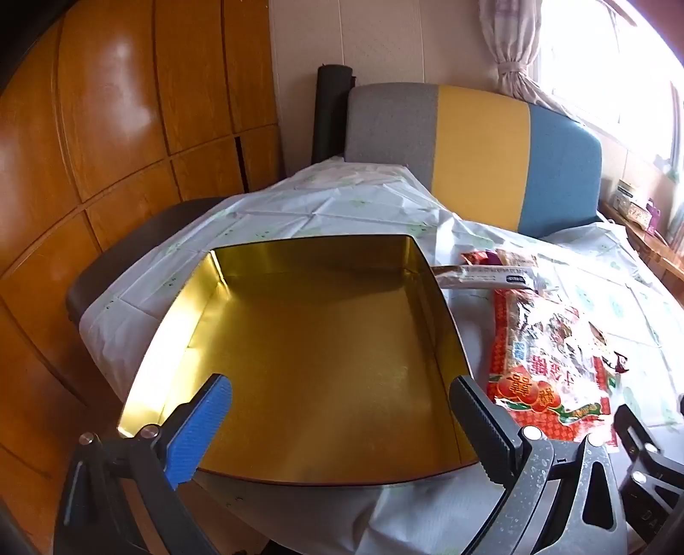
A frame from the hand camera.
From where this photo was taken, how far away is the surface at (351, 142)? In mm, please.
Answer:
Roughly 933 millimeters.
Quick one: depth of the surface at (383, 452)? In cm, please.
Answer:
Roughly 17.0 centimeters.
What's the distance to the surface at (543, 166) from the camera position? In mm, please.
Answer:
Roughly 663 millimeters.
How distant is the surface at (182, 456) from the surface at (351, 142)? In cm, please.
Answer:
Roughly 111.1 centimeters.
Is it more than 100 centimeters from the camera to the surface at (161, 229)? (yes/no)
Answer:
No.
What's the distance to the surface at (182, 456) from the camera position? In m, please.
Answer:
Roughly 0.061 meters.
